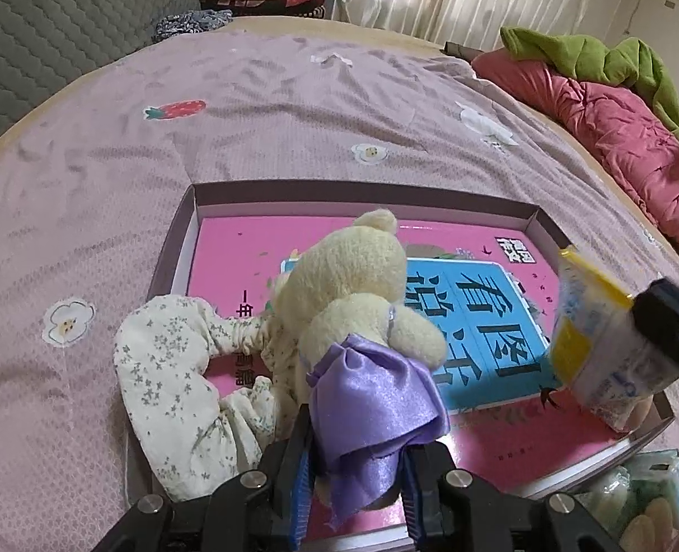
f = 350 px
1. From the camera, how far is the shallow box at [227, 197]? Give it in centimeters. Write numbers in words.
twenty-four centimetres
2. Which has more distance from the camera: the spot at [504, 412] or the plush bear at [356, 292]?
the spot at [504, 412]
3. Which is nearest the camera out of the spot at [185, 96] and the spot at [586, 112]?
the spot at [185, 96]
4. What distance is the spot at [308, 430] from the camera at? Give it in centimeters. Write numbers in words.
nine centimetres
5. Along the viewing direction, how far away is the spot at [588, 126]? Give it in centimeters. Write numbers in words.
sixty-seven centimetres
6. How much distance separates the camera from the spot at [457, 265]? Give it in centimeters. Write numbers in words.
twenty-four centimetres
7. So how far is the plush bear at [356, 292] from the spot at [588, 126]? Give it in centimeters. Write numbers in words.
ninety-four centimetres
